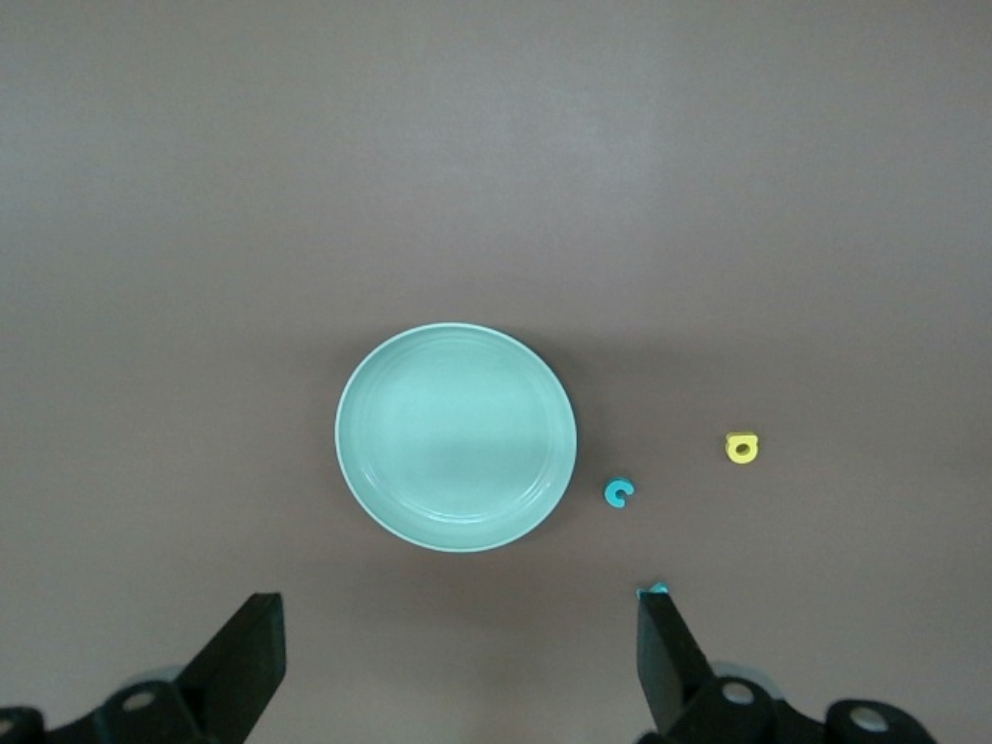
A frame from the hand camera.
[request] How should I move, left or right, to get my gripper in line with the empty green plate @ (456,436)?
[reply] Left
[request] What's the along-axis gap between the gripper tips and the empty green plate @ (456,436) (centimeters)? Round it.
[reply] Roughly 35 centimeters
